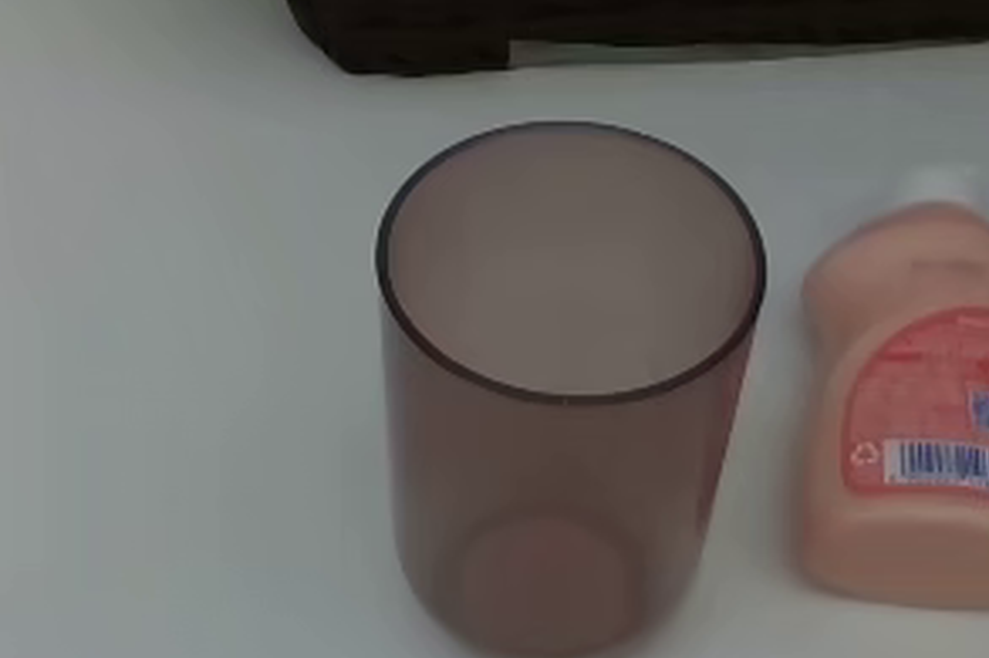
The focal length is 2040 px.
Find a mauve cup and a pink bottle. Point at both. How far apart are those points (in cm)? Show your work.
Mauve cup: at (568, 268), depth ≈ 37.5 cm
Pink bottle: at (926, 504), depth ≈ 41.4 cm
Offset across the image ≈ 8.5 cm
Depth offset = 41.4 - 37.5 = 3.9 cm
Distance = √(offset across the image² + depth offset²) = √(8.5² + 3.9²) = 9.4 cm
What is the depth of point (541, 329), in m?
0.373
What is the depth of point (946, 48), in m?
0.544
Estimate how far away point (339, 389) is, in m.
0.465
